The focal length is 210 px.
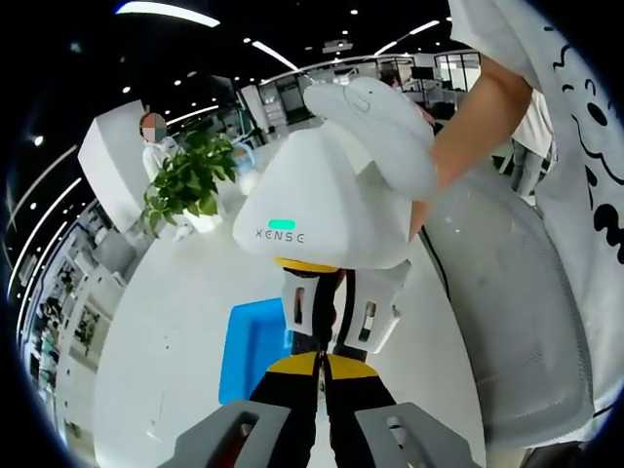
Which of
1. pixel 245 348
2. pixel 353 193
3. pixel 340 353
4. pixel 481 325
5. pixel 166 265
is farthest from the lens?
pixel 166 265

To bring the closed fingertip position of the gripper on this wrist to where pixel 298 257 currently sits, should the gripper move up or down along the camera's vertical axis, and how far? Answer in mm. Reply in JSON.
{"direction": "up", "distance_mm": 57}

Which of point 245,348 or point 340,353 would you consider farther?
point 245,348

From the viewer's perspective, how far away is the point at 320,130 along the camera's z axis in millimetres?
62

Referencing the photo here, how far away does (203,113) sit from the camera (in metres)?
3.558

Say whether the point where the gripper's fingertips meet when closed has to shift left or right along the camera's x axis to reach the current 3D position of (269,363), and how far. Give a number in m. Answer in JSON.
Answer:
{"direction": "left", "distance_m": 0.090}

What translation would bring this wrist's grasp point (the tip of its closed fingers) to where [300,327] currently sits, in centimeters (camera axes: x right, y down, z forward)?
(-2.1, -0.4, 3.0)

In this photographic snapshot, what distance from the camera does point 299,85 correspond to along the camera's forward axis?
388.5cm

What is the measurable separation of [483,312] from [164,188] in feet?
2.697

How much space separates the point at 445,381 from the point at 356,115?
0.296 metres

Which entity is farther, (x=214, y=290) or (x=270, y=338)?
(x=214, y=290)

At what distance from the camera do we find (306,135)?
0.063 metres

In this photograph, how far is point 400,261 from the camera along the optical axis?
85mm

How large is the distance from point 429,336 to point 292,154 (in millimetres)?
289

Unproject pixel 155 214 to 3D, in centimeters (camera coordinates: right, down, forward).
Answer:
(-51.5, -11.9, 46.7)

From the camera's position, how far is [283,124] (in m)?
4.603

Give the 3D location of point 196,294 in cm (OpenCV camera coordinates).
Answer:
(-32.4, 10.6, 44.5)

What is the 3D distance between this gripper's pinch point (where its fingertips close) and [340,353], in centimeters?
2.3

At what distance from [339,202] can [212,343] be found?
1.326 feet

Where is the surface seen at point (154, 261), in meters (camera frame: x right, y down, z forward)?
(-0.728, 0.036, 0.666)

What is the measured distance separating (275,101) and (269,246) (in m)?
5.763

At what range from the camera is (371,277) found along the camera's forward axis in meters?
0.121

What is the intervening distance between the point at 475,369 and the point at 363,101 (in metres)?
0.316

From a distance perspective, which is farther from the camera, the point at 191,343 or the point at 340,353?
the point at 191,343

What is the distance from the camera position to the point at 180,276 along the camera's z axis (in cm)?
52.4

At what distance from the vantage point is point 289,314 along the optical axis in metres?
0.148

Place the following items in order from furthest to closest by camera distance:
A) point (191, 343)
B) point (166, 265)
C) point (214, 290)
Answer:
point (166, 265) > point (214, 290) > point (191, 343)
